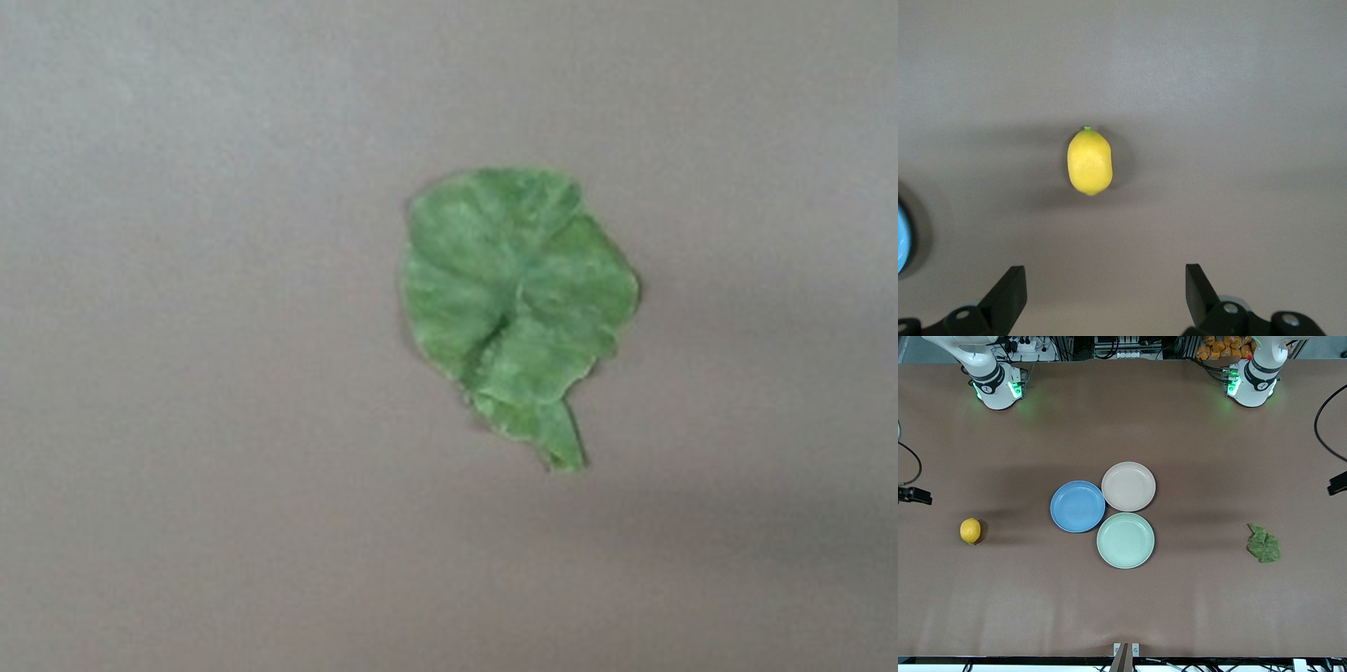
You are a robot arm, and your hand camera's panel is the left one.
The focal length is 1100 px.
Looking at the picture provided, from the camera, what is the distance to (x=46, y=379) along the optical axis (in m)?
0.542

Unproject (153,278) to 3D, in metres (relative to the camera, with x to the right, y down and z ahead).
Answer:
(-0.142, -0.027, 0.534)

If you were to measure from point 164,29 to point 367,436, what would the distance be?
0.212m

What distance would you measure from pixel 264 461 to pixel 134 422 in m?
0.067

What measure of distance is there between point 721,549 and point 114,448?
30.9 centimetres

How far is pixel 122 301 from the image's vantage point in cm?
53.6

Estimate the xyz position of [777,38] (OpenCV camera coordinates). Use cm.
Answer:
(15.2, -13.6, 51.4)

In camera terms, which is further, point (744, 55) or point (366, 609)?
point (366, 609)

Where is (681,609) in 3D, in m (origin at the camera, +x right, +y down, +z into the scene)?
(0.120, 0.140, 0.550)

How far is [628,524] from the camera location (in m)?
0.545

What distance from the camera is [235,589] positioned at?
0.554m

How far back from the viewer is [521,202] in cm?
52.2

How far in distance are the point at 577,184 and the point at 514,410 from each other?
111 mm

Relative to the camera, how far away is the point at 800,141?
52.0 cm

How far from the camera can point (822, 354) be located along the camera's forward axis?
20.94 inches

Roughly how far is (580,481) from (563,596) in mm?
62

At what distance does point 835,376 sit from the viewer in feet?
1.749

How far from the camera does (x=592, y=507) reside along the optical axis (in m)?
0.544

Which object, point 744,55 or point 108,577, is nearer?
point 744,55

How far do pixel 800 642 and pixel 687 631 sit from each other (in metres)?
0.059
